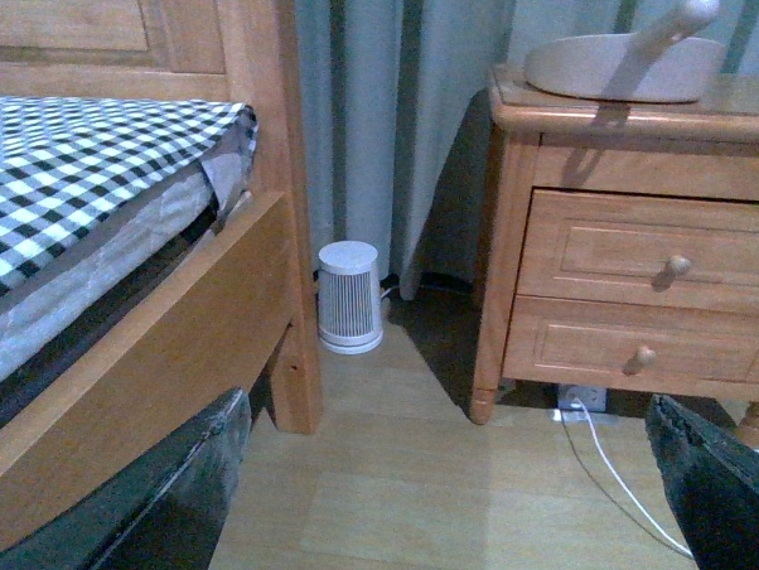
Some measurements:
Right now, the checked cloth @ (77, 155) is 36 cm from the gripper tips.
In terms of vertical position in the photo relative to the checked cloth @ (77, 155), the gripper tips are further down.
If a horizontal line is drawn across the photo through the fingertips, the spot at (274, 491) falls below it.
